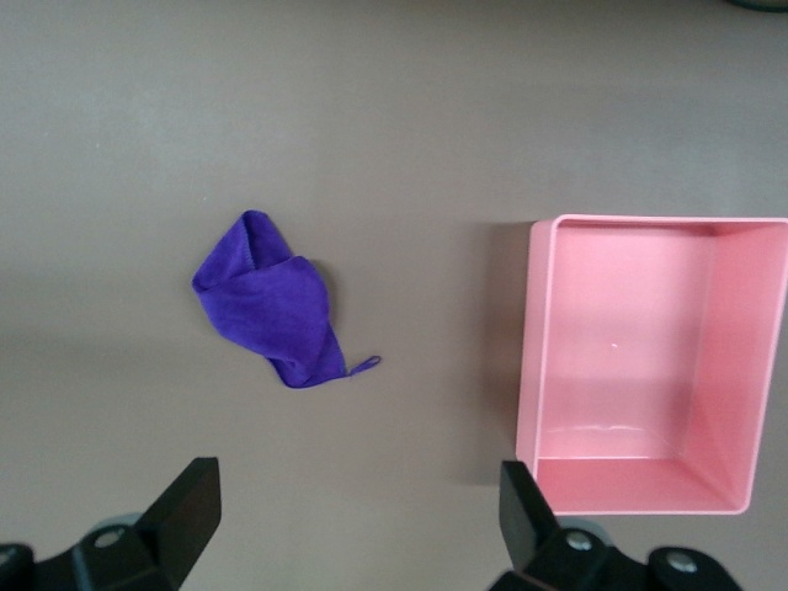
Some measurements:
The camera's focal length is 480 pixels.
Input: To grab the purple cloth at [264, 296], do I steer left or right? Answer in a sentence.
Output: The purple cloth at [264, 296] is positioned to the gripper's left.
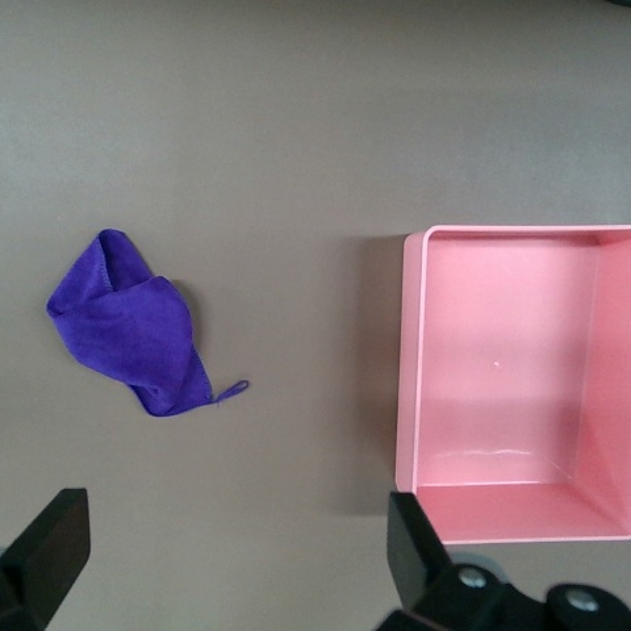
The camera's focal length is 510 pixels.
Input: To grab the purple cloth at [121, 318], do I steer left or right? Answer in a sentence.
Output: The purple cloth at [121, 318] is positioned to the gripper's left.
